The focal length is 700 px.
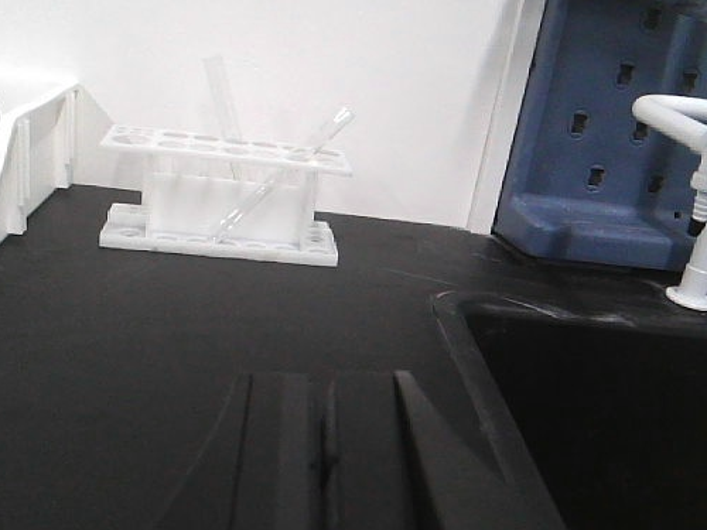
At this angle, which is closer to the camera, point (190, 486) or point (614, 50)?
point (190, 486)

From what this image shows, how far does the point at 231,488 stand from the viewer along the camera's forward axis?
0.08 m

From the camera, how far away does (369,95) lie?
29.86 inches

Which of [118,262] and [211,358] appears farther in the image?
[118,262]

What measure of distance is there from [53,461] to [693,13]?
0.68 metres

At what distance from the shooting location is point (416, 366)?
0.52 meters

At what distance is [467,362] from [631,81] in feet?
1.32

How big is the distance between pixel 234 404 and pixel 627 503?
0.70 metres

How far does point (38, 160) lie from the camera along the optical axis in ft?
2.12

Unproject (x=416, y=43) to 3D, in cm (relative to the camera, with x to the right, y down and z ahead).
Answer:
(6.7, -23.6, 74.1)

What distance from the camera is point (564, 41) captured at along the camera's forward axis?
2.387 feet

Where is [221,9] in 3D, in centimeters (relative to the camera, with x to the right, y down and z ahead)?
(-13.6, -26.4, 70.8)

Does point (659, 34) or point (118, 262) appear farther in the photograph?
point (659, 34)

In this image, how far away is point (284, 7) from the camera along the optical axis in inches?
28.10

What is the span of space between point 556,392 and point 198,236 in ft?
1.18

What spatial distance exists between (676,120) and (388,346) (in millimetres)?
275

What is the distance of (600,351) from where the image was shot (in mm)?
647

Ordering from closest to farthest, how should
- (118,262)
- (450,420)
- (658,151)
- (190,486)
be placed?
(190,486)
(450,420)
(118,262)
(658,151)

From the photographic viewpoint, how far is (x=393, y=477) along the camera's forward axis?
90mm

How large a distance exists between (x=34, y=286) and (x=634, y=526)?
0.60 m

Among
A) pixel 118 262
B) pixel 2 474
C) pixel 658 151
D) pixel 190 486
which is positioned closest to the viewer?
pixel 190 486

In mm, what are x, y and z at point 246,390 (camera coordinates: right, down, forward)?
(-16, 19, 106)

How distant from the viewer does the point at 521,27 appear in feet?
2.42
